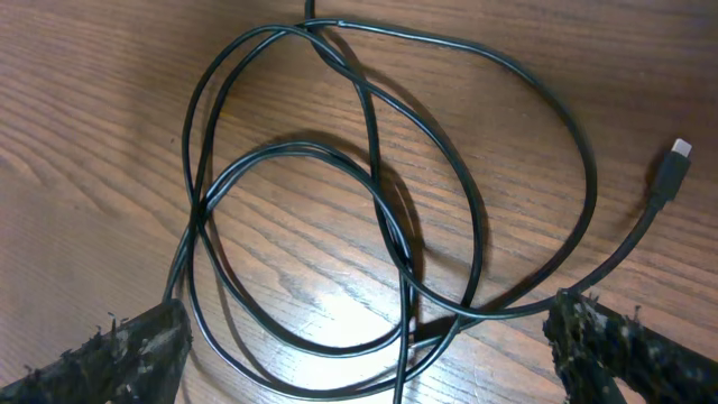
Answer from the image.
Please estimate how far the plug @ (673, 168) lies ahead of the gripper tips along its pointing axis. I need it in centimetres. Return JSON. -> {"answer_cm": 8.1}
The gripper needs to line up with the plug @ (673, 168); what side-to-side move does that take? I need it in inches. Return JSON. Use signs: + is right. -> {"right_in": 5.6}
